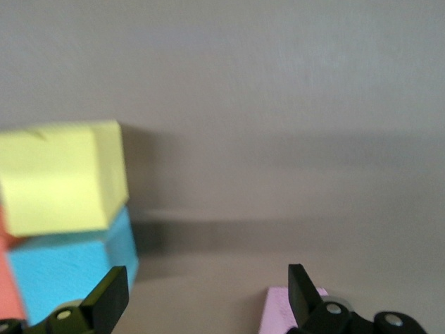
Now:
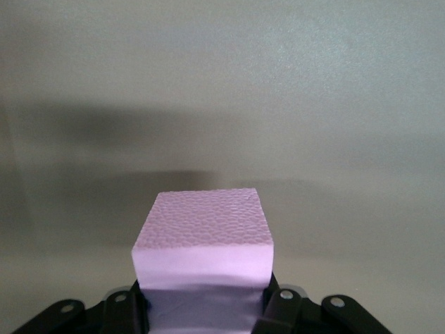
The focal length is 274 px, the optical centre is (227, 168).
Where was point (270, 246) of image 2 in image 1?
moved
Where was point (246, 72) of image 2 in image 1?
out of view
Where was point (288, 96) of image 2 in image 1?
out of view
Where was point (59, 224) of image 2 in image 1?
[290, 233]
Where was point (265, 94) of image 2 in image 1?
out of view
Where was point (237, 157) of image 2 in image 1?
out of view
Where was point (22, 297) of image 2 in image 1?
[242, 313]
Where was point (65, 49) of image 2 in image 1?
[325, 62]
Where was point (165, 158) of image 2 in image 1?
[398, 158]
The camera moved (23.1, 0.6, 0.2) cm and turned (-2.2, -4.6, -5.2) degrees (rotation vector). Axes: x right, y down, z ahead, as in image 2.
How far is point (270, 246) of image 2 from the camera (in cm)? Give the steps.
In image 1: it moved, so can't triangulate
Depth ≈ 11.4 cm
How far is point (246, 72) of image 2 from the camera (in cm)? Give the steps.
In image 1: out of view, so can't triangulate
Depth ≈ 21.6 cm
